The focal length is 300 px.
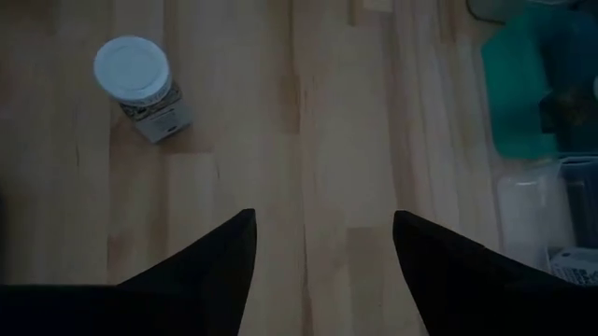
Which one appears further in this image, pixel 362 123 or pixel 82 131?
pixel 362 123

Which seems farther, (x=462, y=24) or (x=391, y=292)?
(x=462, y=24)

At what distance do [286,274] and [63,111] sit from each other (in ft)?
0.85

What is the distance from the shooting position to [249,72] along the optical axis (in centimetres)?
32.8

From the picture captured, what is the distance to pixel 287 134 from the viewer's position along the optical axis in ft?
1.08

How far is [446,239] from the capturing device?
3.17 inches

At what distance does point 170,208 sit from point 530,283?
28.4cm

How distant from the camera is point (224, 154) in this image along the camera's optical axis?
1.013 ft

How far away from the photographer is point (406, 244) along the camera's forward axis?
0.10 meters

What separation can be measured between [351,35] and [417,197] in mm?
212

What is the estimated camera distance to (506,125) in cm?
38.7

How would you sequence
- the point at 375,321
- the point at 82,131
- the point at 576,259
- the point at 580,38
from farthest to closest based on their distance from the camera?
the point at 580,38 → the point at 576,259 → the point at 375,321 → the point at 82,131

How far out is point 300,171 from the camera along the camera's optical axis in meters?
0.33

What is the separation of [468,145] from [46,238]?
46.4 cm

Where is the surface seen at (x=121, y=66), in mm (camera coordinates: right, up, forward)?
(-114, 66, 193)

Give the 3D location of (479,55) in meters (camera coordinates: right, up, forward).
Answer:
(0.250, 0.159, 0.421)

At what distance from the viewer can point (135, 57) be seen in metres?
0.20
